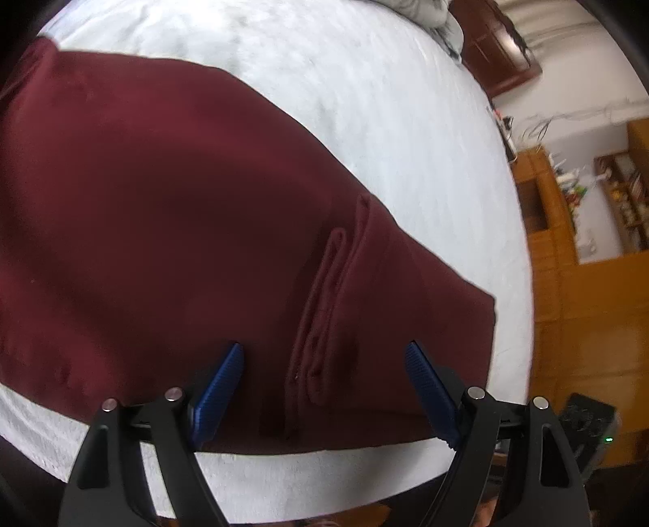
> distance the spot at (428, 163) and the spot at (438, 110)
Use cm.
25.3 cm
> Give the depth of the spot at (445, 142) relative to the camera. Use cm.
39.3 cm
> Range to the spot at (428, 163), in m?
0.320 m
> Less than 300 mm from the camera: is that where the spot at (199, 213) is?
Yes
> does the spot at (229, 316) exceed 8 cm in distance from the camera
Yes
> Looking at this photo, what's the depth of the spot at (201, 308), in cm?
11.1 cm
